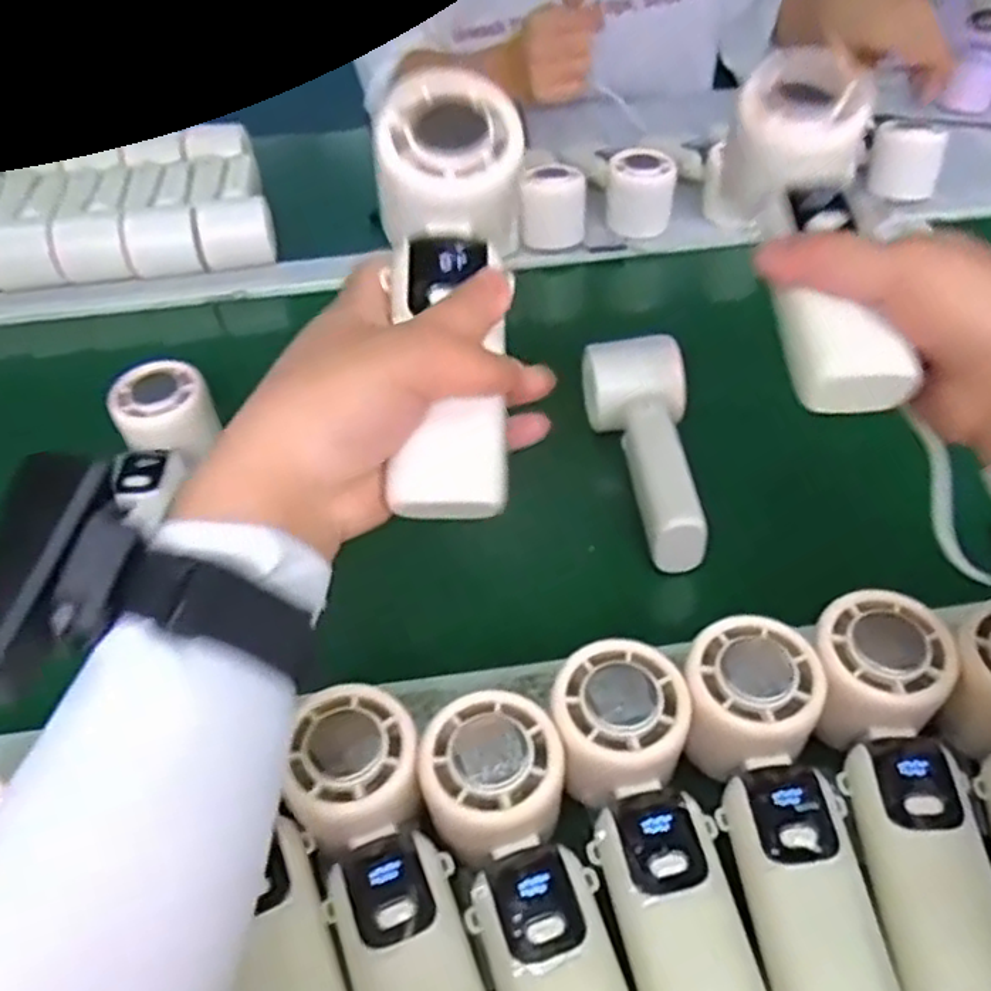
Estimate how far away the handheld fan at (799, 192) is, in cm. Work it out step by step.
Endpoints: (787, 47), (846, 414)
Real size ≈ 15.3 cm
Apparent size = √((846 - 787)² + (414 - 47)²) = 372 px
Focal length ≈ 890 px
Depth = focal length · real size / apparent size = 890 · 15.3 / 372 = 36.6 cm
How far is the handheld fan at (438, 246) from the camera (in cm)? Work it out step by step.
Endpoints: (447, 69), (447, 520)
Real size ≈ 16.9 cm
Apparent size = 520 - 69 = 451 px
Depth = focal length · real size / apparent size = 890 · 16.9 / 451 = 33.4 cm
